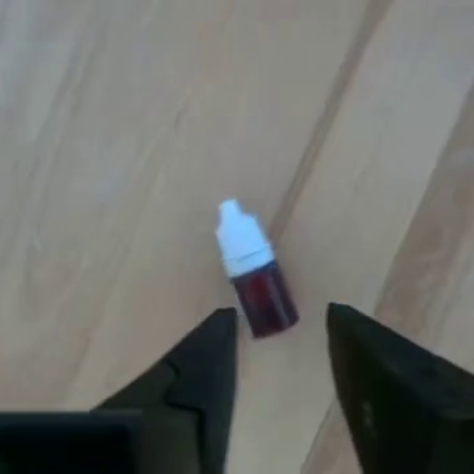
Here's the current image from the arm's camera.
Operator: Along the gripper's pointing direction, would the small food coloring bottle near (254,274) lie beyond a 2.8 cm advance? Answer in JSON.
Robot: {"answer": true}
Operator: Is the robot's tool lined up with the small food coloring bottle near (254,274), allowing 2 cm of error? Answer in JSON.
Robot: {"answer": true}
